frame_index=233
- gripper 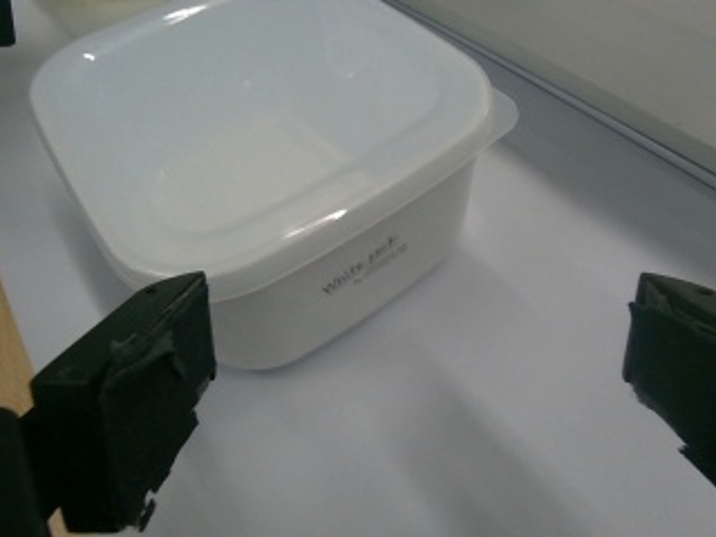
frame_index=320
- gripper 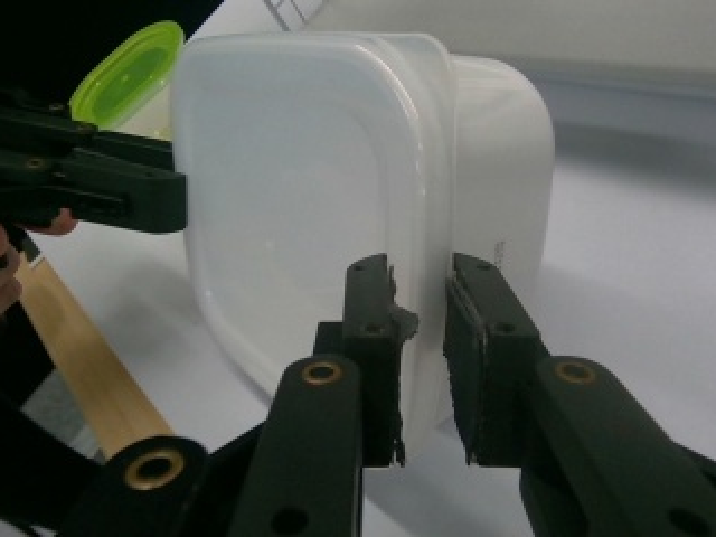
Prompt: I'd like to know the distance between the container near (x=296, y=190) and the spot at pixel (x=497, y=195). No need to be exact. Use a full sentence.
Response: The actual distance between the container near (x=296, y=190) and the spot at pixel (x=497, y=195) is close to 6 cm.

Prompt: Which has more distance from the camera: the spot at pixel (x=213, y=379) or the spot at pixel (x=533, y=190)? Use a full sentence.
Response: Given the spot at pixel (x=533, y=190) and the spot at pixel (x=213, y=379), the farther one from the lens is the spot at pixel (x=213, y=379).

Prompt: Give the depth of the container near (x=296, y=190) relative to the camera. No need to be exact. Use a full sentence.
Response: The container near (x=296, y=190) has a depth from the camera of 15 cm.

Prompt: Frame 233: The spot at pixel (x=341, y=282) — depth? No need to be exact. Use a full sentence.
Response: The spot at pixel (x=341, y=282) lies at roughly 14 cm from the camera.

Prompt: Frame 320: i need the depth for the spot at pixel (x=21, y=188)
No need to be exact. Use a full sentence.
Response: The depth of the spot at pixel (x=21, y=188) is 17 cm.

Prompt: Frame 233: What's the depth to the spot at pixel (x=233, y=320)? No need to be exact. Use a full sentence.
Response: The spot at pixel (x=233, y=320) lies at roughly 14 cm from the camera.

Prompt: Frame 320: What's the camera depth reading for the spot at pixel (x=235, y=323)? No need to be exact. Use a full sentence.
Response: The spot at pixel (x=235, y=323) sits 19 cm from the camera.

